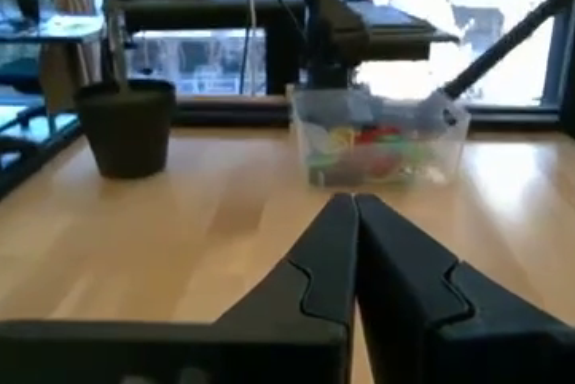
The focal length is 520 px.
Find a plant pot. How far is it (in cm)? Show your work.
Pixel: (125, 117)
Edge pixels: (83, 129), (169, 129)
Size in the image = 169 - 83 = 86 px
Actual size ≈ 9.7 cm
Distance from the camera = focal length * actual size / size in the image = 520 * 9.7 / 86 = 58.7 cm
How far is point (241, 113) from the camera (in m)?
0.807
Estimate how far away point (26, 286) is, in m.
0.423
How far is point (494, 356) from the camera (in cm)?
4.8
